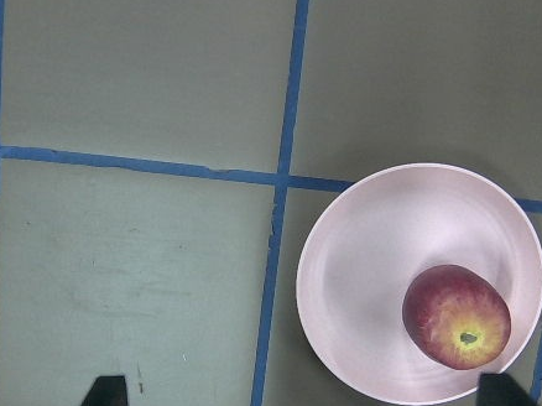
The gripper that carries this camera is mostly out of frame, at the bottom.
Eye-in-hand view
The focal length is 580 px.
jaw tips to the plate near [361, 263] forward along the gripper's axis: 32.1 cm
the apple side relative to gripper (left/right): right
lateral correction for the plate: right by 6.6 cm
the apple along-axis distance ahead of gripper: 25.3 cm
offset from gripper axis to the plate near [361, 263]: right by 6.6 cm and down by 3.9 cm
